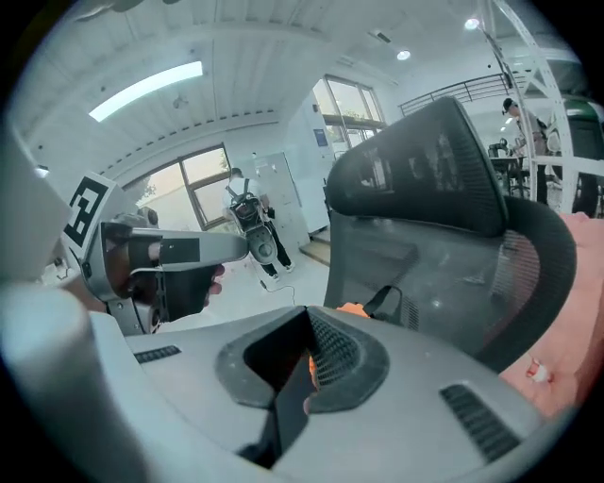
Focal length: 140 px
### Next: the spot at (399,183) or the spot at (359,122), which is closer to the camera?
The nearer one is the spot at (399,183).

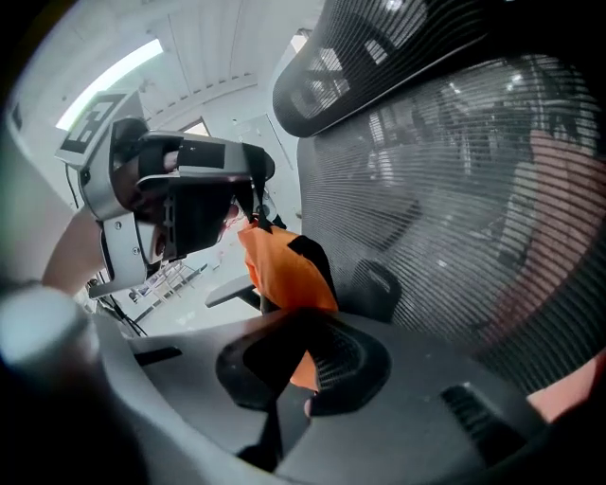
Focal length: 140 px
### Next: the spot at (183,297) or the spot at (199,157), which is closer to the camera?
The nearer one is the spot at (199,157).

